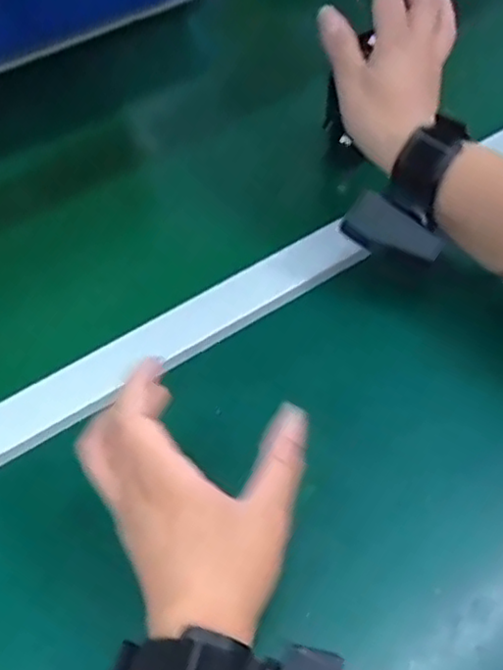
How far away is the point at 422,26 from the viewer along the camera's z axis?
1.665ft

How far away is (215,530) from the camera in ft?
0.979

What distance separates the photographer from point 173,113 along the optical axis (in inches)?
37.82

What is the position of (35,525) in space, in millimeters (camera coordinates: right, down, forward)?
(-136, 123, 401)

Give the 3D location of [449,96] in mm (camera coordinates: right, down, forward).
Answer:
(345, -395, 1249)

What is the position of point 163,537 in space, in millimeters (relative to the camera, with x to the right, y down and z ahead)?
(-41, 96, 294)

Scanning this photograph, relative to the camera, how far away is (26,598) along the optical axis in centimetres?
37.9

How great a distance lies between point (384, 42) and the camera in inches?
19.66

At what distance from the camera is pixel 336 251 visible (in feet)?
1.664

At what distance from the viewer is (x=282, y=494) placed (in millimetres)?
311

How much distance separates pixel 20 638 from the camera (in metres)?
0.365

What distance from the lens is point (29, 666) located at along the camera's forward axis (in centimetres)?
35.7
